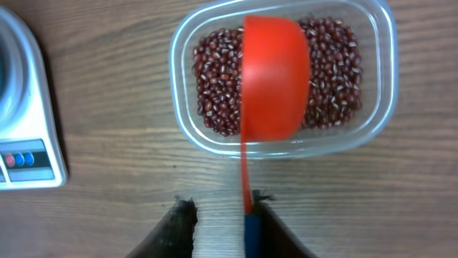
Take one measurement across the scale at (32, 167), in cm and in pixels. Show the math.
Physical span ~ 18.3 cm
Edges: (33, 35), (33, 188)
Span in pixels = 188 - 35 = 153 px
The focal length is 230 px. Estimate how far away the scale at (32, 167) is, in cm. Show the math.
Distance = focal length * physical span / span in pixels = 230 * 18.3 / 153 = 27.5 cm
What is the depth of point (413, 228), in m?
0.230
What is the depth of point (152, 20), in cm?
25.0
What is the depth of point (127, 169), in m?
0.277
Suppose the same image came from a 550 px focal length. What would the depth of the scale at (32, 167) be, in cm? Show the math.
Distance = focal length * physical span / span in pixels = 550 * 18.3 / 153 = 65.8 cm
